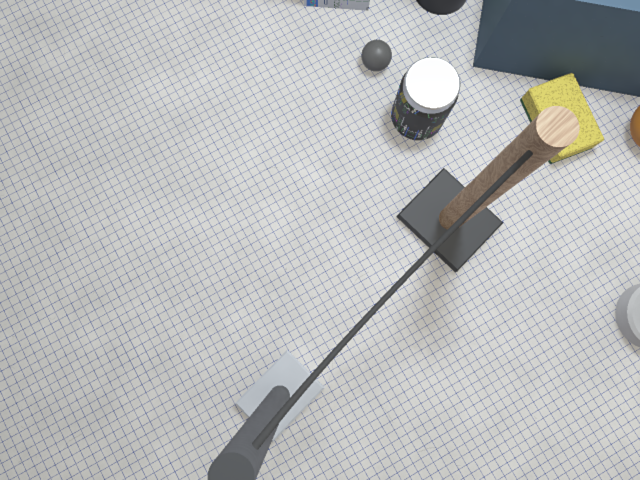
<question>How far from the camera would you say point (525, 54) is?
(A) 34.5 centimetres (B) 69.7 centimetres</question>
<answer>B</answer>
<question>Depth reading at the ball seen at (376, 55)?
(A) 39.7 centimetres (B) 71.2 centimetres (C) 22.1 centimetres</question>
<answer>B</answer>
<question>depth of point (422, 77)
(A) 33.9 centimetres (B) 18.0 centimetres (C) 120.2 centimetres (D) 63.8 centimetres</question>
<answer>D</answer>
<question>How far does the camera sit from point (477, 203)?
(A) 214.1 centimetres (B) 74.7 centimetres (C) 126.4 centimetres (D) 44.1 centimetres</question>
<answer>D</answer>
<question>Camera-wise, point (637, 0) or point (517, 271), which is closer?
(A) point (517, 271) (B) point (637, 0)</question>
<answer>B</answer>
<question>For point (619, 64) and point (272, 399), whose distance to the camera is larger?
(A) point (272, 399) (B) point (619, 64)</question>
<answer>B</answer>
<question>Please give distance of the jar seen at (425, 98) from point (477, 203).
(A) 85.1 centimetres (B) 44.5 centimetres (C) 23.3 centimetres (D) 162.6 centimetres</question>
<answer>C</answer>
